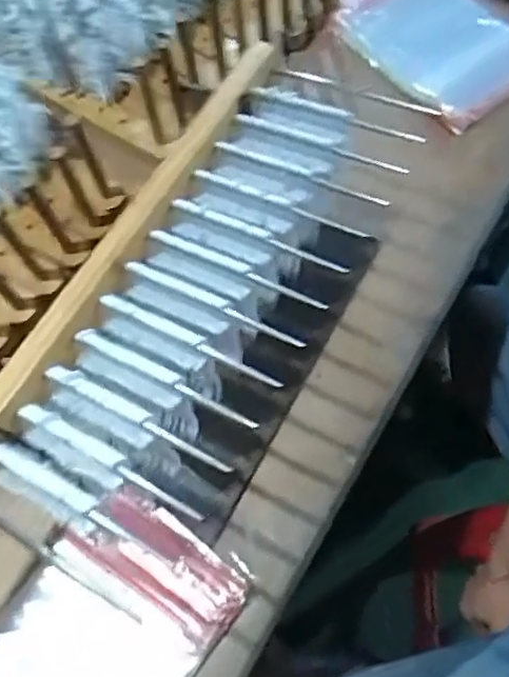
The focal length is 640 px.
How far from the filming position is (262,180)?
448 millimetres

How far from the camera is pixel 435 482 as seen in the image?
115.4 centimetres

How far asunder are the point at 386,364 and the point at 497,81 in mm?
321

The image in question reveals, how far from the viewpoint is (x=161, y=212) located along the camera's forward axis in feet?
1.442

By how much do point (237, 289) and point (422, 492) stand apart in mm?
852

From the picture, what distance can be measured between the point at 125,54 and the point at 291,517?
0.455 meters

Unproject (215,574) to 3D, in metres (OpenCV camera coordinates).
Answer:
(-0.027, 0.163, 0.440)

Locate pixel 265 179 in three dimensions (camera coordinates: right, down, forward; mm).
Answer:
(8, -112, 449)

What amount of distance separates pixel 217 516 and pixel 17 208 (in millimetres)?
328

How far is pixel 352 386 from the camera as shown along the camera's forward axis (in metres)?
0.513

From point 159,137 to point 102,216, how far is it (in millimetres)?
97

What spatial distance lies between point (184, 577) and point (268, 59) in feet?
1.244

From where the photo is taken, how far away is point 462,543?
1.099 m

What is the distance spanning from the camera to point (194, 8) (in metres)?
0.636

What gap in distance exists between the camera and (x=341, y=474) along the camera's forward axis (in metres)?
0.482

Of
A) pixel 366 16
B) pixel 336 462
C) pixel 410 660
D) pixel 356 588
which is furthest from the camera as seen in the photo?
pixel 356 588

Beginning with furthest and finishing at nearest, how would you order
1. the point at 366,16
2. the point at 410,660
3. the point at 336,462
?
the point at 366,16 → the point at 410,660 → the point at 336,462

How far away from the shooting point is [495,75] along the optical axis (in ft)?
2.049

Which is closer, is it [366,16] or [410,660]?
[410,660]

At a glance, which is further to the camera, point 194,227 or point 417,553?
point 417,553

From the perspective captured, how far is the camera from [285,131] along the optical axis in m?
0.465

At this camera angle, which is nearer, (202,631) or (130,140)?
(202,631)

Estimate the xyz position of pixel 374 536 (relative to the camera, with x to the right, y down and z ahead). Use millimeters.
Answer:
(214, 353, 1130)
